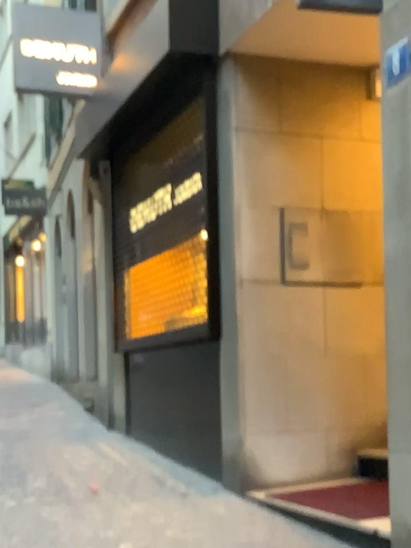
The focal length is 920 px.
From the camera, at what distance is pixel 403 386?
13.5 ft

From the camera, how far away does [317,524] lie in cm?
484

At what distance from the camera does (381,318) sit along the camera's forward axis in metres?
4.26

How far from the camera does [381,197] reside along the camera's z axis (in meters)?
4.17

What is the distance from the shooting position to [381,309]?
426cm

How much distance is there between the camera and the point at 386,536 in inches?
168
